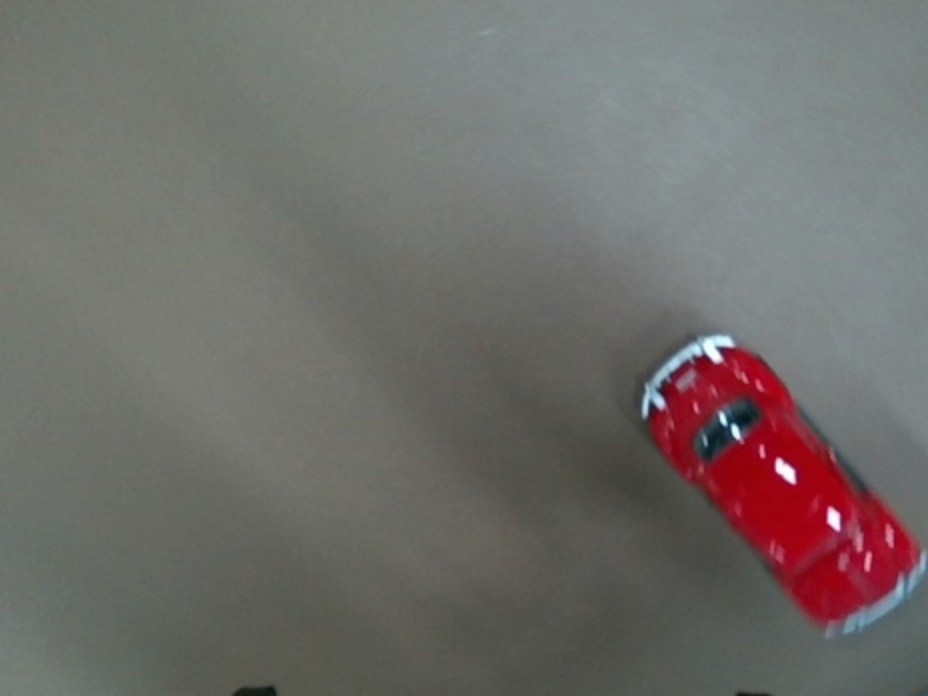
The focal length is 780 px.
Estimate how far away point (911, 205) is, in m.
0.24
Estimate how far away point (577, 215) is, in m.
0.26
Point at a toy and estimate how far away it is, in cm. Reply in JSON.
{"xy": [779, 483], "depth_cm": 23.5}
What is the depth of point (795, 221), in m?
0.25
